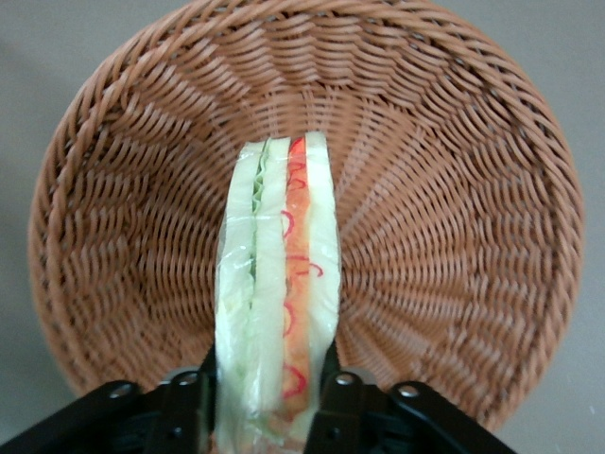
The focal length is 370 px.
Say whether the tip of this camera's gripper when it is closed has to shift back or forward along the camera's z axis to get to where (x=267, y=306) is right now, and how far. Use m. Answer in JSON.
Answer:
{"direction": "back", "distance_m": 0.030}

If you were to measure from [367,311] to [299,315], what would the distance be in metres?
0.120

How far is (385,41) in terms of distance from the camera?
6.94 inches

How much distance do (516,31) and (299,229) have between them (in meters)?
0.185

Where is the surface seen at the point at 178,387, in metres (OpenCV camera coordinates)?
(-0.039, 0.048, 0.112)

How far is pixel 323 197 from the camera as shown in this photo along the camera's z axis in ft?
0.526

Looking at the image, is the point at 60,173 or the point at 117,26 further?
the point at 117,26

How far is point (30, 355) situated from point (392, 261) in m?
0.261

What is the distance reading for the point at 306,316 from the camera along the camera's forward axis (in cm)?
13.4

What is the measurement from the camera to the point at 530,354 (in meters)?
0.212

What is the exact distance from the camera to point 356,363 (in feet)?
0.826

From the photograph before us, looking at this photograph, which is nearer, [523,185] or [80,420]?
[80,420]

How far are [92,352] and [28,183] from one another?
114 mm

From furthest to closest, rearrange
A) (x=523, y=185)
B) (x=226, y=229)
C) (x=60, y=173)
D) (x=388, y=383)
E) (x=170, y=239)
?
1. (x=388, y=383)
2. (x=170, y=239)
3. (x=523, y=185)
4. (x=60, y=173)
5. (x=226, y=229)

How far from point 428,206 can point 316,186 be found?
0.096 m

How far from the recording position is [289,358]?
0.126 m

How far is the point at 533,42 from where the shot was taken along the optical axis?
0.714 ft

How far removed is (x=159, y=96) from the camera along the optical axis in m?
0.184

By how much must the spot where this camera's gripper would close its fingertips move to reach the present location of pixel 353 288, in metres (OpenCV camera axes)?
(0.043, -0.016, 0.075)

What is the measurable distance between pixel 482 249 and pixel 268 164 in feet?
0.502

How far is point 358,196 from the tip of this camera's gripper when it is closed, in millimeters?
105

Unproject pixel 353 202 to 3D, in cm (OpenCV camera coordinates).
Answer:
(2.9, -1.8, 22.4)

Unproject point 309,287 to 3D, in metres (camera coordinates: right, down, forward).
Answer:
(0.002, 0.021, 0.139)

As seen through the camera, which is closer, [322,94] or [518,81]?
[518,81]

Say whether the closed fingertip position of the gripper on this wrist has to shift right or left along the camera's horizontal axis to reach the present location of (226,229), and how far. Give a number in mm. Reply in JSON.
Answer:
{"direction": "left", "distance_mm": 21}

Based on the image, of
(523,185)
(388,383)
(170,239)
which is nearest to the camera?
(523,185)

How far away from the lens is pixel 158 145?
0.207 meters
